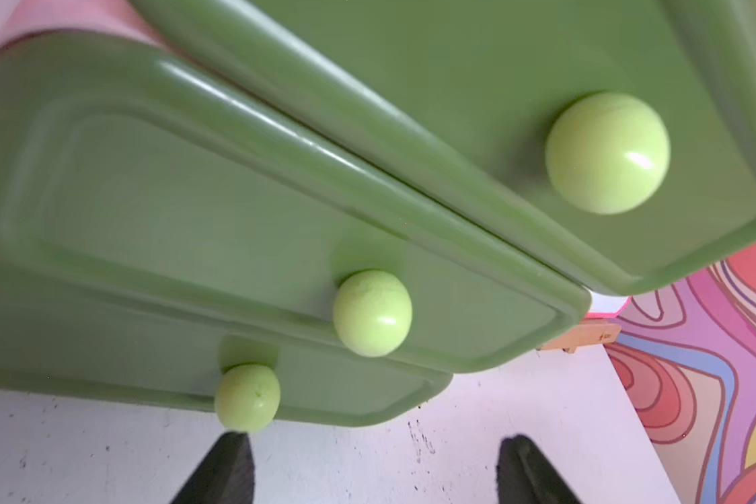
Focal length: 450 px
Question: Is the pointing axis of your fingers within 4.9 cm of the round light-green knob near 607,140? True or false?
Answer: False

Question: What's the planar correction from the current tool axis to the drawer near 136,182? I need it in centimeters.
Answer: 5.1 cm to the left, 5.0 cm up

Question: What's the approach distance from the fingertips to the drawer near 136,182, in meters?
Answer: 0.022 m

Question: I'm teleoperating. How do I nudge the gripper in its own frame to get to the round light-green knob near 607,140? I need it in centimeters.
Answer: 4.4 cm to the right, 5.8 cm up, 2.4 cm forward

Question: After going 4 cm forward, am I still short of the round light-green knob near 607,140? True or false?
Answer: False

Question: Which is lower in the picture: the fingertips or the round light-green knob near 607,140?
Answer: The fingertips

